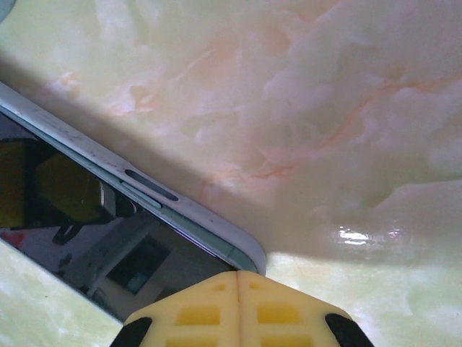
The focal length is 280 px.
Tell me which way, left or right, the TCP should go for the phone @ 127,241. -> Left, that's it.
